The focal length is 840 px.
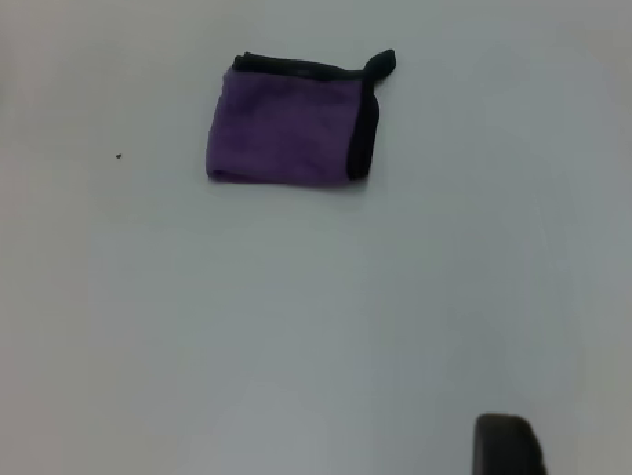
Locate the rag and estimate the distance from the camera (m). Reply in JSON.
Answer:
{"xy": [287, 133], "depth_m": 0.575}

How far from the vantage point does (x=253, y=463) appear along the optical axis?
0.469 m

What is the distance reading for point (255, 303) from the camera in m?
0.523

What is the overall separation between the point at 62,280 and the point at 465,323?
0.253 metres

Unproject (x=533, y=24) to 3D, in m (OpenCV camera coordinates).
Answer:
(0.162, -0.159, 0.626)

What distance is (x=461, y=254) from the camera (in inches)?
20.76

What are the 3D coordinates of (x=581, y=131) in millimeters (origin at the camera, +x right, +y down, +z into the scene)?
(181, -72, 570)

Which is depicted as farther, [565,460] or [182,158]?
[182,158]

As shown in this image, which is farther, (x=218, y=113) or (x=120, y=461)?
(x=218, y=113)

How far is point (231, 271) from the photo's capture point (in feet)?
1.758

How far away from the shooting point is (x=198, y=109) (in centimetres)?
60.9

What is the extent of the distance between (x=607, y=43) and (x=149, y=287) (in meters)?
0.370

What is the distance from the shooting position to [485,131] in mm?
576

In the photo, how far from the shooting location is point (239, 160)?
1.867ft

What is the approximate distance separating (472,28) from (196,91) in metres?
0.211

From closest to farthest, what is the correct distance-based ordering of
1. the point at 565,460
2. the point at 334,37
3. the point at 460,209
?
the point at 565,460
the point at 460,209
the point at 334,37

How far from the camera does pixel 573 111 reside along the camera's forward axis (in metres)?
0.580

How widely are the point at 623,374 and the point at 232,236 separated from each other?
254 mm
